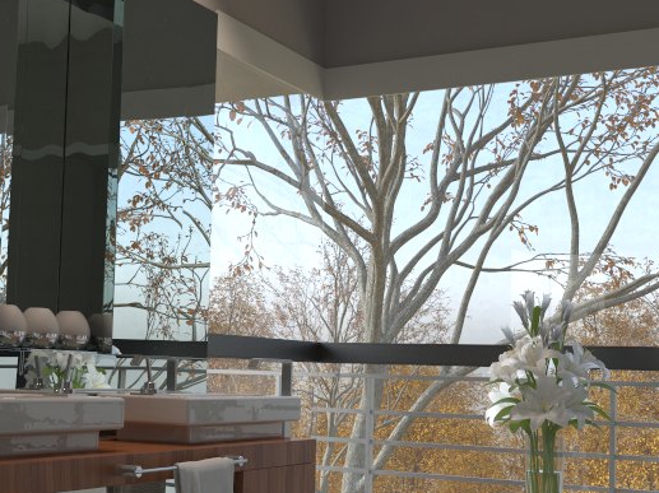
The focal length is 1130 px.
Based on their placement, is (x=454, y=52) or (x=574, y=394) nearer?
(x=574, y=394)

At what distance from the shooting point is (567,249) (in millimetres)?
6689

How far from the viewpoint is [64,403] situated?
2.86 metres

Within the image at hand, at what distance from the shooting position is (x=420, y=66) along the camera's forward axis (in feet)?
16.5

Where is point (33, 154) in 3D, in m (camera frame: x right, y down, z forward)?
(-0.98, -0.31, 3.71)

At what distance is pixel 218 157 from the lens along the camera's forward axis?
6.60m

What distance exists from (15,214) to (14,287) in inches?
9.3

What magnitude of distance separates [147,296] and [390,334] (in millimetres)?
14917

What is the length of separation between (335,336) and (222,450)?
41348 millimetres

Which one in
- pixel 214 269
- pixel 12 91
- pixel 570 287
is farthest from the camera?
pixel 570 287

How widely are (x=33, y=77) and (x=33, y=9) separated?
23 cm

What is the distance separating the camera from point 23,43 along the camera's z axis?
12.1 feet

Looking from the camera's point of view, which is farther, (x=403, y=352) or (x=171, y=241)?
(x=403, y=352)

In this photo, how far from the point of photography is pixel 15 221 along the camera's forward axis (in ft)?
11.9

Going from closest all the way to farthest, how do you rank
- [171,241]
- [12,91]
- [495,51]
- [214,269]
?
[12,91] → [171,241] → [495,51] → [214,269]

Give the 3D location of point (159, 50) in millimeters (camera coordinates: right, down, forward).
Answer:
(-599, -692, 3986)

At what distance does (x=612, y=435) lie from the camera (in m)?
8.05

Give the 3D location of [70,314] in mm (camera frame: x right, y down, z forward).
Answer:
(-841, 219, 3616)

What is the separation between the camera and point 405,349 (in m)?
4.94

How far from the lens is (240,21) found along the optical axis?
456cm

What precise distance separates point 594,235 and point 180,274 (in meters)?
3.30

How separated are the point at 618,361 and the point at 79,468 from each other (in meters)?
2.48

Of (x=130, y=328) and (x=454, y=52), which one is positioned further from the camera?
(x=454, y=52)
